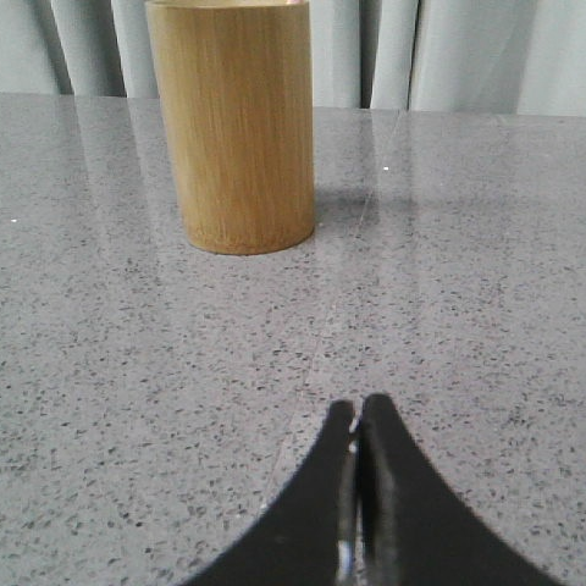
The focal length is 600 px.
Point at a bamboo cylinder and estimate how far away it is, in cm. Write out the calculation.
Pixel: (233, 122)
Edges: (165, 129), (312, 124)
Apparent size = √((312 - 165)² + (129 - 124)²) = 147 px
Physical size ≈ 7.8 cm
Depth = focal length · physical size / apparent size = 600 · 7.8 / 147 = 31.8 cm
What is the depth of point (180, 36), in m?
0.285
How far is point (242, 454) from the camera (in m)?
0.206
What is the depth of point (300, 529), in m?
0.071
